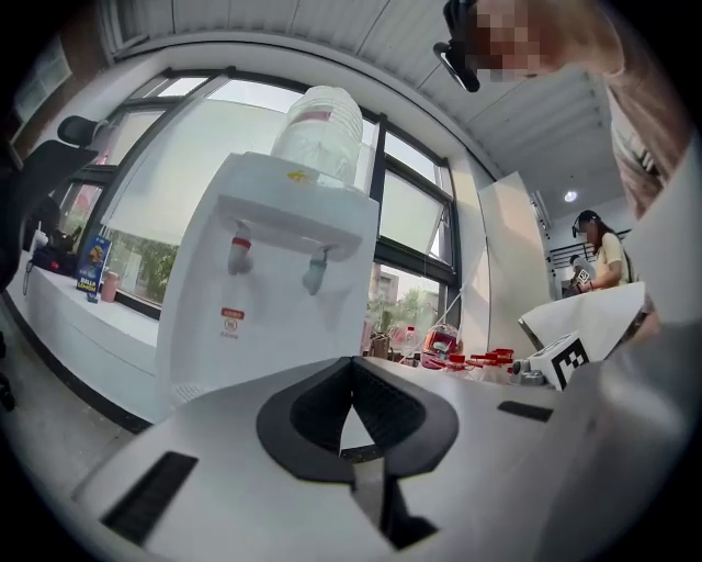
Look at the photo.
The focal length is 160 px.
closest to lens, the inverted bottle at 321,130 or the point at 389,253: The inverted bottle at 321,130
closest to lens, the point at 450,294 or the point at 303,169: The point at 303,169
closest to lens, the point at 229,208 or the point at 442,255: The point at 229,208
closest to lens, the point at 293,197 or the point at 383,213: The point at 293,197
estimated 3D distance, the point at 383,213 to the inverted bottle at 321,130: 35.7 inches
